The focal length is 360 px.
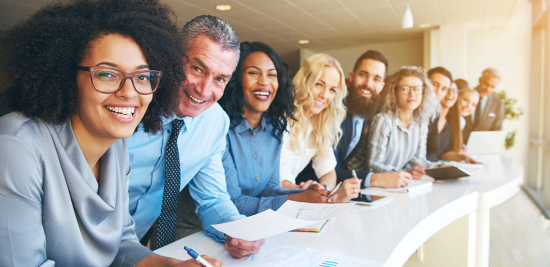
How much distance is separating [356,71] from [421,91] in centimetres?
65

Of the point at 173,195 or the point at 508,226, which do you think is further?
the point at 508,226

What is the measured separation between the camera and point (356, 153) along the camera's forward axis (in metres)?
2.97

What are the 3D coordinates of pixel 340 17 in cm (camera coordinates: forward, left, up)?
(683, -123, 218)

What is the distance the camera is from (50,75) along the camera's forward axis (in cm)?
85

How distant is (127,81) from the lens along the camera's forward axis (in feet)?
2.92

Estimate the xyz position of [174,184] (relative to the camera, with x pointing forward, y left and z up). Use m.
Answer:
(1.41, 0.39, -0.20)

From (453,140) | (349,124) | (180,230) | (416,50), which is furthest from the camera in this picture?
(416,50)

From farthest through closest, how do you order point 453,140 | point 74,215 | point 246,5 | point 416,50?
point 416,50
point 246,5
point 453,140
point 74,215

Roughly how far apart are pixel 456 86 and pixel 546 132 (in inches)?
117

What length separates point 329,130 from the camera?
8.11 ft

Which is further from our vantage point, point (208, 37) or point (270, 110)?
point (270, 110)

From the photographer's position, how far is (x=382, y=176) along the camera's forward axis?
2.29 m

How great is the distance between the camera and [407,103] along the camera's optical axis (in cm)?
314

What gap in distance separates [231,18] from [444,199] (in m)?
5.57

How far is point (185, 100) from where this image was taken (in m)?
1.42

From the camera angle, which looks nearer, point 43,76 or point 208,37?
point 43,76

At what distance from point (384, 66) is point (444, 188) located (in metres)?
1.24

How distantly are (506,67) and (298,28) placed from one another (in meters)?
4.33

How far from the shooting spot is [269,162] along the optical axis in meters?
1.92

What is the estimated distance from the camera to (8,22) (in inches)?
272

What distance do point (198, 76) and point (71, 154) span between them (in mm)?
675

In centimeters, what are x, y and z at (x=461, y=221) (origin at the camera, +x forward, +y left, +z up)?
(203, -104, -49)
